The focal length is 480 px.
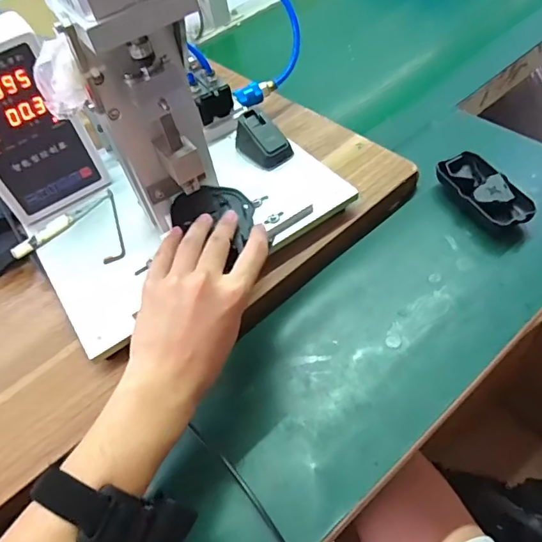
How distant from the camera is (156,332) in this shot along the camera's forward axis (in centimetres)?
33.5

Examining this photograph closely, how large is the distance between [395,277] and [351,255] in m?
0.054

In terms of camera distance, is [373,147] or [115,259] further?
[373,147]

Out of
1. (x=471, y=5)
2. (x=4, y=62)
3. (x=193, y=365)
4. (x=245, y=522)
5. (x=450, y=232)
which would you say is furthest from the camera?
(x=471, y=5)

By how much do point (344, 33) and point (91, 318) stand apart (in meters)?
1.035

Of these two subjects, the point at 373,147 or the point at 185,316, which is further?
the point at 373,147

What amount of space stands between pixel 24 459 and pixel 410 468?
36.4 centimetres

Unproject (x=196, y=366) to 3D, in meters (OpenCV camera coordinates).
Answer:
(-0.052, 0.067, 0.337)

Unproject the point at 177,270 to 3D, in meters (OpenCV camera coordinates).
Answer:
(-0.070, -0.001, 0.357)

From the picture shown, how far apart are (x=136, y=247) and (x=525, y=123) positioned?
1.171 m

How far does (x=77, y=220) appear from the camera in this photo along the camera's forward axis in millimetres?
525

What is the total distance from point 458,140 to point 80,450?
0.543 metres

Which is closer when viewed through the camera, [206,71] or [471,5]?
[206,71]

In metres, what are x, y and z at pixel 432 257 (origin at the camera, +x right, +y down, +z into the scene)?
(0.167, -0.014, 0.497)

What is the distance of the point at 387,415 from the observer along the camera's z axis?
406mm

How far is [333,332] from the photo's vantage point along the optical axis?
45.8 cm

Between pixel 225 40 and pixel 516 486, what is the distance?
108.0cm

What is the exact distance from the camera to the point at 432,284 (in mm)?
476

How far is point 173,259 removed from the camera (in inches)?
14.73

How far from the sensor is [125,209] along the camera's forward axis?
0.523 m

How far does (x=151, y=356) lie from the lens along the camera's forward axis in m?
0.329

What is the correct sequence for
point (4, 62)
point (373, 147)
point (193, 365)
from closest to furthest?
point (193, 365) < point (4, 62) < point (373, 147)

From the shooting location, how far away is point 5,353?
465mm
